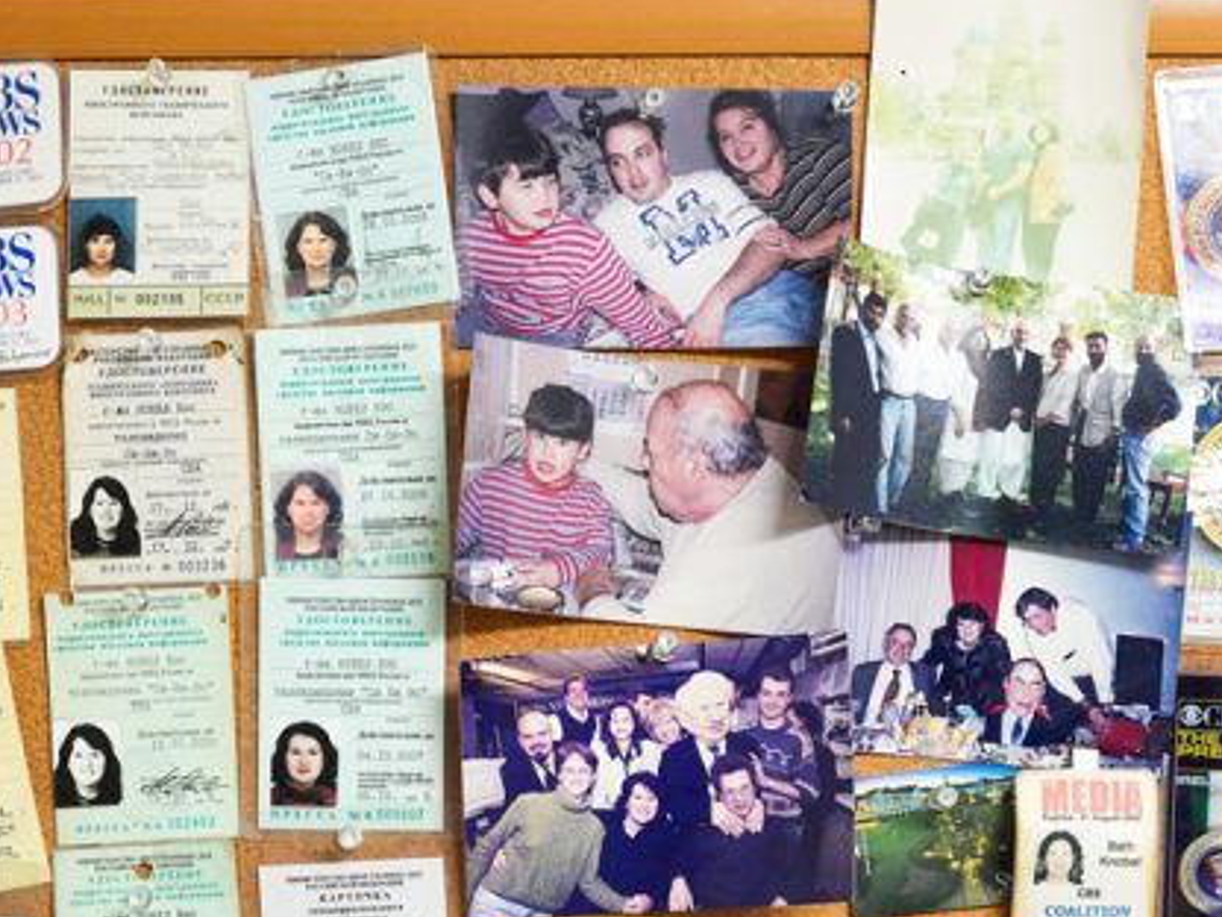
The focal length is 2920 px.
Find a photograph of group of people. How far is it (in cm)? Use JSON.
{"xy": [650, 213], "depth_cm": 112.2}
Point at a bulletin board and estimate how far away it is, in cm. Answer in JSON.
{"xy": [586, 39], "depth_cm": 112.5}
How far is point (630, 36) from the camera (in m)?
1.125
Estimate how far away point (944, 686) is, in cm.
113.0
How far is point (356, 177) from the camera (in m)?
1.124
